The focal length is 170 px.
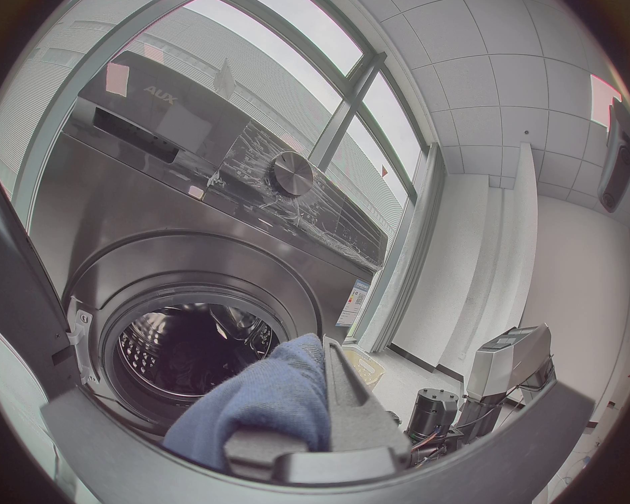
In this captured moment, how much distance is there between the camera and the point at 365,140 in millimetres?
1339

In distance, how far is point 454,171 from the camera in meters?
2.17

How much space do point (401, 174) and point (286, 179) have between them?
2.01 m

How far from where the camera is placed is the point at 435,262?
2078mm

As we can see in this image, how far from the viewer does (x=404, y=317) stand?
83.63 inches

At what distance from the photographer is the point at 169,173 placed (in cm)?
13.5

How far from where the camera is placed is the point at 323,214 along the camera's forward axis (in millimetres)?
259

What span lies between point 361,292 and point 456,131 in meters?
2.60

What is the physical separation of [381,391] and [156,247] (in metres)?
1.57

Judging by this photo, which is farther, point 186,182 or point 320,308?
point 320,308

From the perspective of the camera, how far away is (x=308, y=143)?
1.10m

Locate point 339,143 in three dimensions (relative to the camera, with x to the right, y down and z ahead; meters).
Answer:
(0.160, -0.721, 1.029)

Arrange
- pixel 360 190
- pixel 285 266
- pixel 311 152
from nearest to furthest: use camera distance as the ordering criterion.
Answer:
pixel 285 266 < pixel 311 152 < pixel 360 190

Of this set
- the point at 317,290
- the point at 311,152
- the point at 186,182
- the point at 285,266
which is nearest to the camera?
the point at 186,182

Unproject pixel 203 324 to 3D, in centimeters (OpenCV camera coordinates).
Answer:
(-34.0, 22.3, 45.0)

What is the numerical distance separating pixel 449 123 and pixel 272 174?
2.60 metres

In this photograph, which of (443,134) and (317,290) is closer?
(317,290)

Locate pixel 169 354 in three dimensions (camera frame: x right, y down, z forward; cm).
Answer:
(-38.8, 27.6, 33.6)

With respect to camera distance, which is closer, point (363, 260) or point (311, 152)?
point (363, 260)

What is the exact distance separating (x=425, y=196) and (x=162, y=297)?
7.865 feet

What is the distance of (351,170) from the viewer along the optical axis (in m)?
1.32

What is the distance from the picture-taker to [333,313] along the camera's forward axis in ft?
1.10

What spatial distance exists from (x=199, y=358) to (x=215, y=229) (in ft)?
1.30
